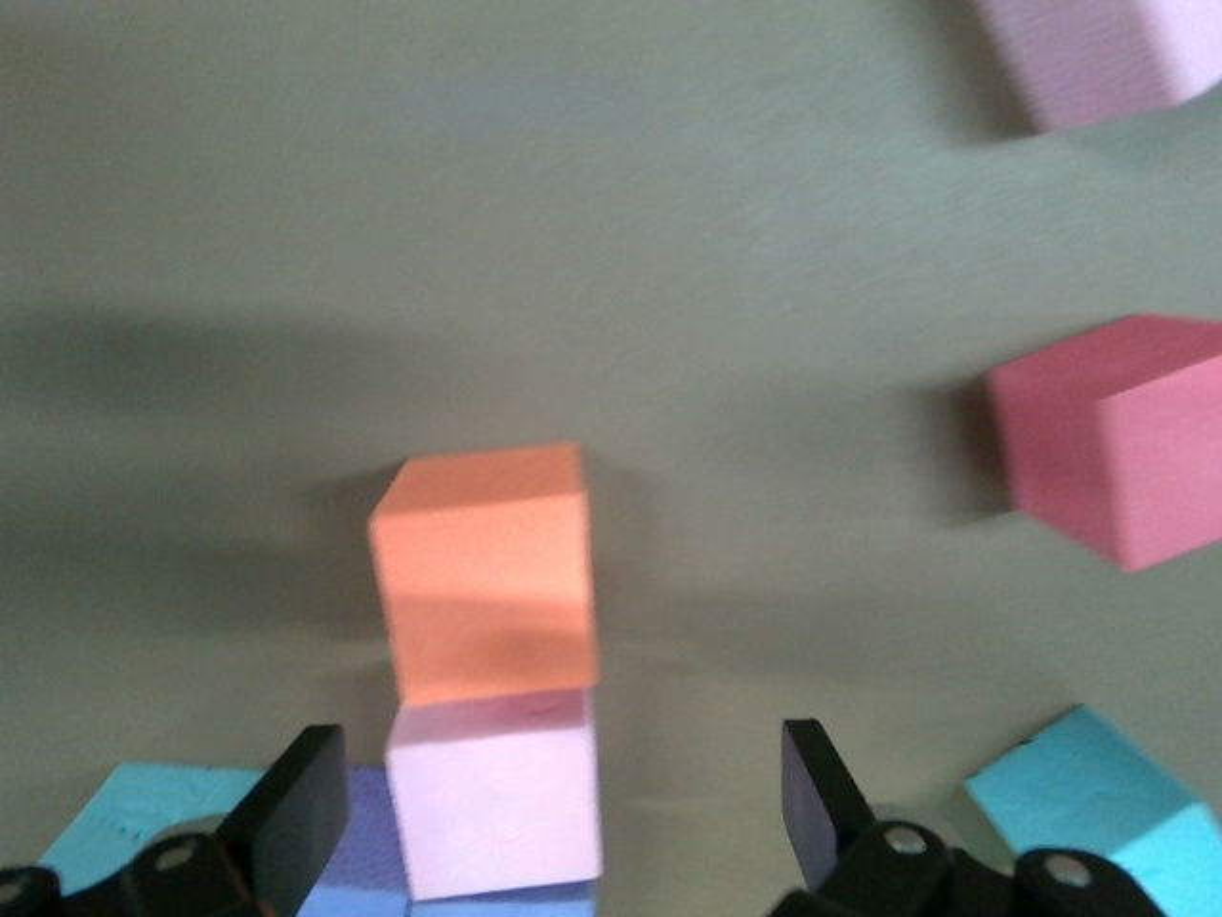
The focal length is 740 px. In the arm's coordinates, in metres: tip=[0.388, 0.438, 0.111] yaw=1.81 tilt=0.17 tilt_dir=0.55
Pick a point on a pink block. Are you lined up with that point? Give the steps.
Pink block: pixel (1110, 415)
Spot straight below the gripper: (566, 620)
Error right in the image ≈ 0.161 m
Error up in the image ≈ 0.054 m
Image right, in the arm's axes = (cos(yaw), sin(yaw)) = (cos(1.81), sin(1.81)) = (-0.237, 0.972)
Image up, in the arm's axes = (-sin(yaw), cos(yaw)) = (-0.972, -0.237)
Move = error right * image right + error up * image up = 0.161 * (-0.237, 0.972) + 0.054 * (-0.972, -0.237) = (-0.091, 0.144) m
Target = tip + move = (0.388, 0.438) + (-0.091, 0.144) = (0.297, 0.582) m
Length of the move = sqrt((-0.091)^2 + 0.144^2) = 0.170 m
Lined up (within 0.02 m)? 0.170 >= 0.02, so no
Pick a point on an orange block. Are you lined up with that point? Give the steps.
Orange block: pixel (478, 533)
Spot straight below the gripper: (566, 620)
Error right in the image ≈ -0.023 m
Error up in the image ≈ 0.027 m
Image right, in the arm's axes = (cos(yaw), sin(yaw)) = (cos(1.81), sin(1.81)) = (-0.237, 0.972)
Image up, in the arm's axes = (-sin(yaw), cos(yaw)) = (-0.972, -0.237)
Move = error right * image right + error up * image up = -0.023 * (-0.237, 0.972) + 0.027 * (-0.972, -0.237) = (-0.021, -0.029) m
Target = tip + move = (0.388, 0.438) + (-0.021, -0.029) = (0.367, 0.409) m
Length of the move = sqrt((-0.021)^2 + (-0.029)^2) = 0.036 m
Lined up (within 0.02 m)? 0.036 >= 0.02, so no
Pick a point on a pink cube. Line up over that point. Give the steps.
Pink cube: pixel (1089, 62)
Spot straight below the gripper: (566, 620)
Error right in the image ≈ 0.157 m
Error up in the image ≈ 0.154 m
Image right, in the arm's axes = (cos(yaw), sin(yaw)) = (cos(1.81), sin(1.81)) = (-0.237, 0.972)
Image up, in the arm's axes = (-sin(yaw), cos(yaw)) = (-0.972, -0.237)
Move = error right * image right + error up * image up = 0.157 * (-0.237, 0.972) + 0.154 * (-0.972, -0.237) = (-0.187, 0.116) m
Target = tip + move = (0.388, 0.438) + (-0.187, 0.116) = (0.201, 0.554) m
Length of the move = sqrt((-0.187)^2 + 0.116^2) = 0.220 m
Lined up already (within 0.02 m)? 0.220 >= 0.02, so no
